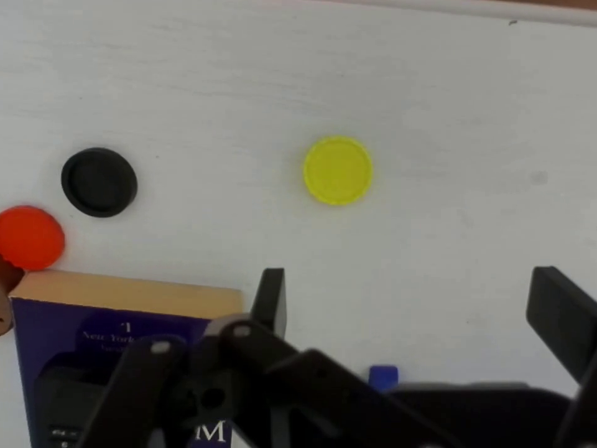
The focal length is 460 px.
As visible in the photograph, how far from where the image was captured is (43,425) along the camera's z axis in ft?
0.679

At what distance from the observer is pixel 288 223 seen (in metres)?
0.224

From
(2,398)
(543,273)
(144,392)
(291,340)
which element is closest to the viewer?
(144,392)

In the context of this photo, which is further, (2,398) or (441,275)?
(2,398)

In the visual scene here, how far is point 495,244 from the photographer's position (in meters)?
0.222

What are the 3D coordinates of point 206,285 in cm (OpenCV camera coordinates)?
(-4.7, 3.2, 23.9)

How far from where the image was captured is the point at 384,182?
21.4cm

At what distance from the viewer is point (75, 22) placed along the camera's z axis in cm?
19.6

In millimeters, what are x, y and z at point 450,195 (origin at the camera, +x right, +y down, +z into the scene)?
(73, -14, 215)

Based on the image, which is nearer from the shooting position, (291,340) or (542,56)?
(542,56)

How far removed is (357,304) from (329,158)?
8.0cm

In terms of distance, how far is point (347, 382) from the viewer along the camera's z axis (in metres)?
0.087

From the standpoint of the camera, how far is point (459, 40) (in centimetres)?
19.0

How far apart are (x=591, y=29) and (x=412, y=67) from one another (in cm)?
7.5

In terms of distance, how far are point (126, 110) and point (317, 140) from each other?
86 millimetres

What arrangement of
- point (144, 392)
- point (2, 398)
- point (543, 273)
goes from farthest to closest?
point (2, 398) > point (543, 273) > point (144, 392)

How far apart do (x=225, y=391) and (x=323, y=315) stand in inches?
5.19

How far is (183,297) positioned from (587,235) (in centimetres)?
20.2

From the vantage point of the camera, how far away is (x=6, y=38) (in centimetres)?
20.0

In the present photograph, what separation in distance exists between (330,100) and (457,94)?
0.184ft

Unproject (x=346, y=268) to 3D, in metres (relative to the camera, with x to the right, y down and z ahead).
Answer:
(0.024, 0.023, 0.231)

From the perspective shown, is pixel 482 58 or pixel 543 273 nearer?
pixel 543 273

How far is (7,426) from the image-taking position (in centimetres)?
27.7
